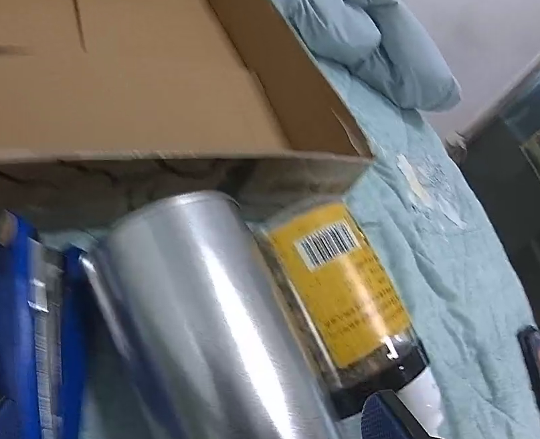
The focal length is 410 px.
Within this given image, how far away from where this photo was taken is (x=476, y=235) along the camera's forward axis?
0.587 m

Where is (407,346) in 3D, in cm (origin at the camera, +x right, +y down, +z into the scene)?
(8.0, 6.8, 21.5)

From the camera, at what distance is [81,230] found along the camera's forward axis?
0.240m

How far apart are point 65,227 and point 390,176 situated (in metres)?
0.389

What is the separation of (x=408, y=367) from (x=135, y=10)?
43.5cm

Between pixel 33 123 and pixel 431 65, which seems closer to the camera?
pixel 33 123

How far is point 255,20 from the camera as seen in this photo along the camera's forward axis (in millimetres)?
453

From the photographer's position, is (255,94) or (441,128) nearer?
(255,94)

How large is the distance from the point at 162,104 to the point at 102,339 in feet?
0.695

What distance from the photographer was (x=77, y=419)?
16.9cm

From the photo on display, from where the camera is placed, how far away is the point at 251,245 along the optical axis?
0.652 ft

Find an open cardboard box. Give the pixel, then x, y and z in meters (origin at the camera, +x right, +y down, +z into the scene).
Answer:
(29, 77), at (-0.184, -0.121, 0.275)

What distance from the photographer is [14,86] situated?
26.3 cm

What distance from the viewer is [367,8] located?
23.53 inches

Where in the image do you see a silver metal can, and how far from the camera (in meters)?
(223, 373), 0.159 meters

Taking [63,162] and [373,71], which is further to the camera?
[373,71]

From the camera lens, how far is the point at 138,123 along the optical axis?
31.0 cm

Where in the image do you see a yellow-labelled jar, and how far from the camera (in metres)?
(350, 298), 0.216 metres

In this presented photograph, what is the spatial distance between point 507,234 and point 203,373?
9.466 ft

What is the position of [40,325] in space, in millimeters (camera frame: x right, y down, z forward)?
(-103, 47, 161)

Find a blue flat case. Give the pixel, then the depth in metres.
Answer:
(31, 338), 0.151 metres
